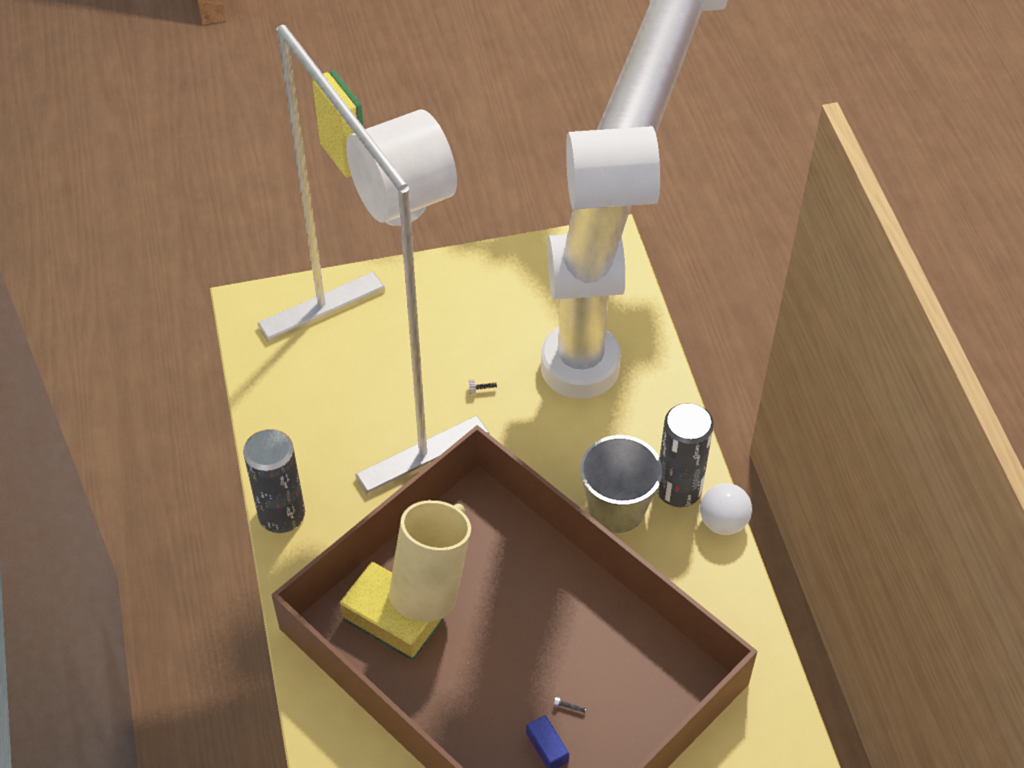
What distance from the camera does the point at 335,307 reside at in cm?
199.4

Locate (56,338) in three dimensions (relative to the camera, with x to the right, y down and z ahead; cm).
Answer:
(-77.9, -7.8, 279.5)

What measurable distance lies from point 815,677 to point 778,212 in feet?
3.05

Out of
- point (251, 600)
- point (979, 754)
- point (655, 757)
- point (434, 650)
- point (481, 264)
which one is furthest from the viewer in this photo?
point (251, 600)

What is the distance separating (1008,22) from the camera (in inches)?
129.17

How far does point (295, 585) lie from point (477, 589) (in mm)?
200

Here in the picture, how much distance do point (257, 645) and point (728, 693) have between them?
99.4cm

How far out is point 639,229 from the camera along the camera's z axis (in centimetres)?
294.6

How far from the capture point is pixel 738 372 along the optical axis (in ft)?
9.03

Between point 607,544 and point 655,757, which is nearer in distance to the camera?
point 655,757

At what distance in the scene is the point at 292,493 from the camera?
5.783 feet

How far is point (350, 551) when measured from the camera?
5.744ft

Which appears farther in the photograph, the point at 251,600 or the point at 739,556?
the point at 251,600

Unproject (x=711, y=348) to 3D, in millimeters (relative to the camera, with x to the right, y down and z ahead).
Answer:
(340, -60, 2784)

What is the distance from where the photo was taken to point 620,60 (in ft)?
10.54

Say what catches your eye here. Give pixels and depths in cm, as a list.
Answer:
- sponge (382, 616): 170.7 cm
- can (684, 454): 174.7 cm

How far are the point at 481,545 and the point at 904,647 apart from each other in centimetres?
64.1

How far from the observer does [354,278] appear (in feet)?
6.68
